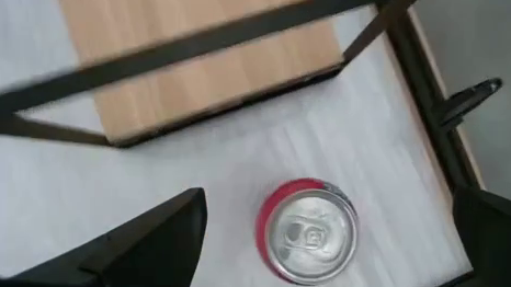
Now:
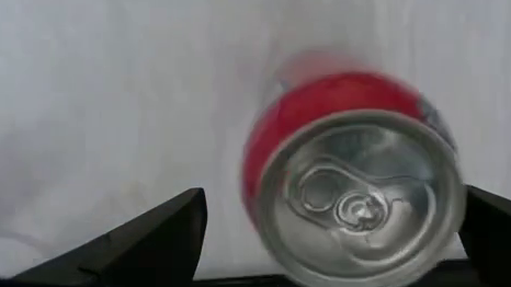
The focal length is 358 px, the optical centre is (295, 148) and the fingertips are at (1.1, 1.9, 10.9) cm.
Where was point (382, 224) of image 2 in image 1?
[324, 243]
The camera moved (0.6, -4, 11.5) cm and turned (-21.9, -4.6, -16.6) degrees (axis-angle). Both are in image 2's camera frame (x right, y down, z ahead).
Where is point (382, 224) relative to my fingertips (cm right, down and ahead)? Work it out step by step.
Same point in image 1: (324, 243)
Lens distortion: small
Corrected for the turn = (324, 243) rotated by (21.9, 4.6, 16.6) degrees = (344, 114)
Shift in y = 114 - 224 = -110 px
Pixels from centre = 114 - 148 = -34 px
Depth = (focal length * move down - pixels from centre * move ahead) / shift = (358 * (-4) - (-34) * 11.5) / (-110) = (-1432 - (-391)) / (-110) = -1041 / (-110) = 9.5 cm
Right of the camera = (x - centre x) * depth / focal length = (382 - 295) * 9.5 / 358 = 2.3 cm
Down from the camera = (y - centre y) * depth / focal length = (224 - 148) * 9.5 / 358 = 2.0 cm
Offset = (right, down, depth) - fingertips = (2.3, 2.0, 9.5) - (1.1, 1.9, 10.9) = (1.2, 0.1, -1.4) cm
Is that point where the fingertips would close? yes
